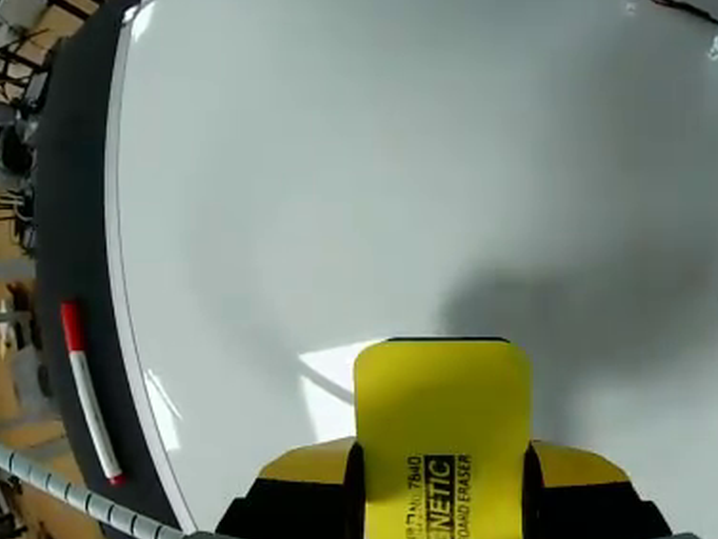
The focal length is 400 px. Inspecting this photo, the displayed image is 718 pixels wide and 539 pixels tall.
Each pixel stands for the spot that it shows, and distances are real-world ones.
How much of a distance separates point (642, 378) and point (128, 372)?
298 millimetres

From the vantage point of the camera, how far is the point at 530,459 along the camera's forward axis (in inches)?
3.47

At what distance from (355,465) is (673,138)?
184 mm

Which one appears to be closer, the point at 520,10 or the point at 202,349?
the point at 520,10

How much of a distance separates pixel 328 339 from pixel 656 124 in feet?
0.601

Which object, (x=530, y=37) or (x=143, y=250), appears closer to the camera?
(x=530, y=37)

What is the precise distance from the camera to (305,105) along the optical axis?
192mm

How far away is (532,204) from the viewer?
15.6 centimetres

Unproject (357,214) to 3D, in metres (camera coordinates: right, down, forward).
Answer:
(-0.001, -0.025, 0.181)

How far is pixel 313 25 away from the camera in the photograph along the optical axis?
0.194 m

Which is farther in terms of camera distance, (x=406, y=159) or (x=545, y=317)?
(x=406, y=159)

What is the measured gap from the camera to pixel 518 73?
158mm

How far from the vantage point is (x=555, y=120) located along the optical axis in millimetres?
153

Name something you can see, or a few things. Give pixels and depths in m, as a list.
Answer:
- eraser (440, 475): 0.093 m

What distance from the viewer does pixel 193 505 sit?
0.219 meters

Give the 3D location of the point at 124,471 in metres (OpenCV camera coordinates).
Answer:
(-0.195, 0.153, 0.249)

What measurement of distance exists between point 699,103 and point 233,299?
0.838ft

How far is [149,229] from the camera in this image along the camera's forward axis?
22.7 centimetres
